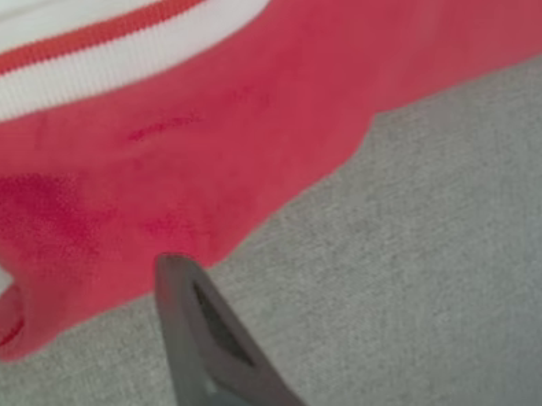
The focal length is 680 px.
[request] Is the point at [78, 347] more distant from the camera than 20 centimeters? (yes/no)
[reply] No.
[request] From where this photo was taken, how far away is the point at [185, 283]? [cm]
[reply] 9.8 centimeters.
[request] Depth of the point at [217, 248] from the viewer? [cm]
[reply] 16.6 centimeters.
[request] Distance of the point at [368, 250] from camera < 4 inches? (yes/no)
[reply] No.
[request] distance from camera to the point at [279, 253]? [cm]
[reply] 18.3 centimeters.
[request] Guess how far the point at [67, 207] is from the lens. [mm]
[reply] 137 millimeters.
